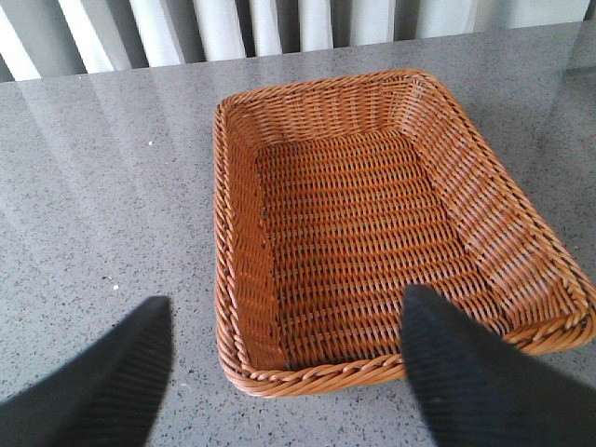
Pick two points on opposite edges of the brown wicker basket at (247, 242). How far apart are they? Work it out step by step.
Actual size ≈ 23.8 cm
Edges: (217, 250), (532, 207)
Size in the image = √((532 - 217)² + (250 - 207)²) = 318 px
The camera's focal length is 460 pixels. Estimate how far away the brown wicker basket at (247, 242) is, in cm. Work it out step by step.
Distance = focal length · actual size / size in the image = 460 · 23.8 / 318 = 34.4 cm
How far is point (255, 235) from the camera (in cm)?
39.3
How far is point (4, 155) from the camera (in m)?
0.558
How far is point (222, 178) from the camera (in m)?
0.398
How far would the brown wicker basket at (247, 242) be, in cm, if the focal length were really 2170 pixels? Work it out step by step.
Distance = focal length · actual size / size in the image = 2170 · 23.8 / 318 = 162.4 cm
